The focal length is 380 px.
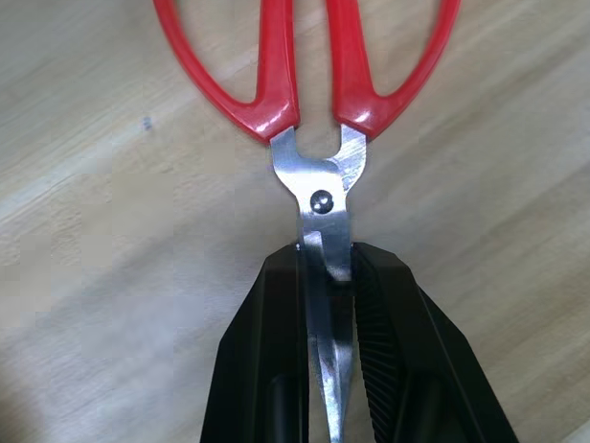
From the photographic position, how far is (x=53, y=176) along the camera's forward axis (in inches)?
4.01

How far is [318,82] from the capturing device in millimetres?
103

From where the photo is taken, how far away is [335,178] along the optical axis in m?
0.097

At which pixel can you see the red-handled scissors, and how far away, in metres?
(278, 95), 0.097 metres

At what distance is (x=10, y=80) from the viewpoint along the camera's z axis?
10.1 cm

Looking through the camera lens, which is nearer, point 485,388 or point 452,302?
point 485,388

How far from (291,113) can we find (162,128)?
3.6cm

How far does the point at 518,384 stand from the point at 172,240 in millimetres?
103

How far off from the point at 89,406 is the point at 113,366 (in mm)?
12

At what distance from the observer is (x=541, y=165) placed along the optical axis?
10.5 cm

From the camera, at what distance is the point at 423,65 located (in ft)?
0.326

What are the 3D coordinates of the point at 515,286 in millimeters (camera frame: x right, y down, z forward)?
(61, 18, 103)

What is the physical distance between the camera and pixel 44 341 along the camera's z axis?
101 millimetres

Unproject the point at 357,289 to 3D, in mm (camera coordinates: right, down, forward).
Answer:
(15, 16, 92)

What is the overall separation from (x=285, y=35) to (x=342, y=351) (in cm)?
8.2

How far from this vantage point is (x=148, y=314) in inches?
4.03
